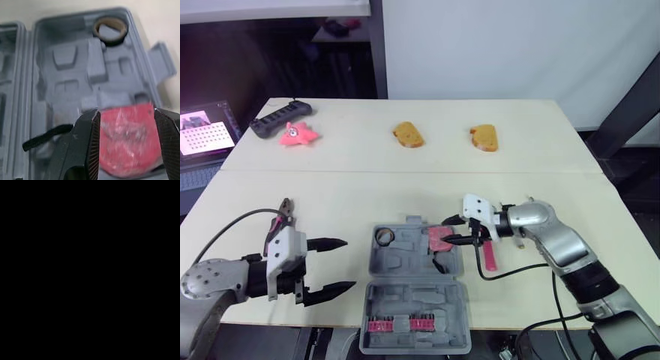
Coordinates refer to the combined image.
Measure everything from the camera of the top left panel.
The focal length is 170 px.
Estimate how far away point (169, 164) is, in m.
0.076
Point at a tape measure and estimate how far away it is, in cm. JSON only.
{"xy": [127, 139], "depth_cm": 13.8}
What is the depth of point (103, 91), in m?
0.171
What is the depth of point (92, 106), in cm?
16.4
